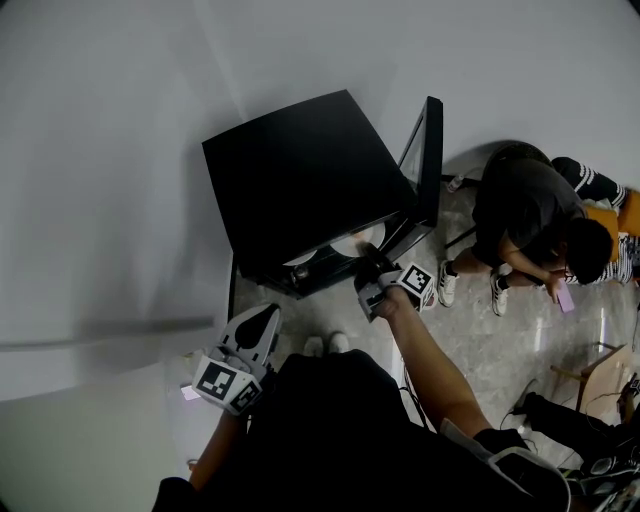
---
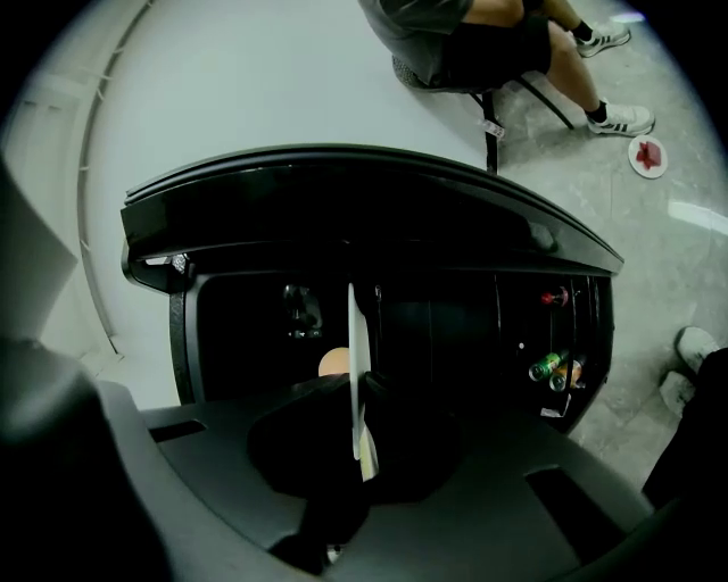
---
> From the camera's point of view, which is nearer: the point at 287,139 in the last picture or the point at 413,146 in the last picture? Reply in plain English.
The point at 287,139 in the last picture is closer to the camera.
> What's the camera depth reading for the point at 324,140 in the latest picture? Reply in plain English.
It's about 50.8cm away.
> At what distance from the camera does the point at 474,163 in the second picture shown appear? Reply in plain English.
About 68.1cm.
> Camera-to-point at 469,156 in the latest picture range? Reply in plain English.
66.6cm, roughly.
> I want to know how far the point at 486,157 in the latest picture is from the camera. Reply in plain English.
It's about 69.2cm away.
